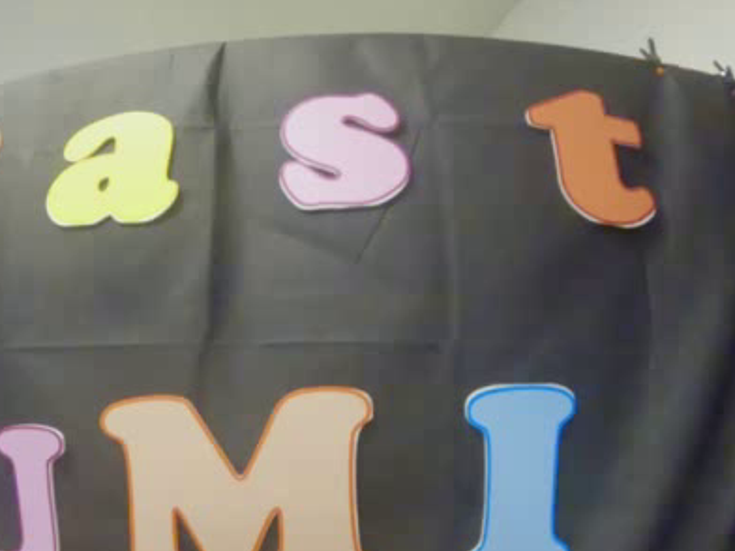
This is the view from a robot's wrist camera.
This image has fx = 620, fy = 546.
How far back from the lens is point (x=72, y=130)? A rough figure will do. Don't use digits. Ninety-four centimetres
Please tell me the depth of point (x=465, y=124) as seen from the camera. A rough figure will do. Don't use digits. Ninety-six centimetres
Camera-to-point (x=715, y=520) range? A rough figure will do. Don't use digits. Seventy-six centimetres
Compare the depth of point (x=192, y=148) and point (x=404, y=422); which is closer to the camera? Point (x=404, y=422)
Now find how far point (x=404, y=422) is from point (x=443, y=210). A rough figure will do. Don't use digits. Thirty-six centimetres
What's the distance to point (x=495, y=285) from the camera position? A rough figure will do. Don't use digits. Eighty-six centimetres
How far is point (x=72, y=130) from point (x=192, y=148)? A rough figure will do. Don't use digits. Twenty-three centimetres
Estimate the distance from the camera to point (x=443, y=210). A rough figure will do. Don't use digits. Ninety centimetres
